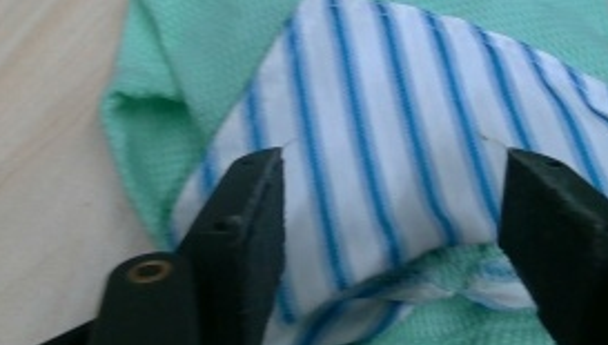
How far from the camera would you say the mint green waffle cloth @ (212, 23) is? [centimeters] 15.2 cm
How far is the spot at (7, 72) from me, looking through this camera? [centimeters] 16.1 cm
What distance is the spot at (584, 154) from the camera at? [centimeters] 10.9 cm
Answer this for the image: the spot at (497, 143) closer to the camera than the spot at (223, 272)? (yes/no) No
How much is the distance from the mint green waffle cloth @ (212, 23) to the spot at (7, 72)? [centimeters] 6.7 cm
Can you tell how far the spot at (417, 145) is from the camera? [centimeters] 11.4 cm
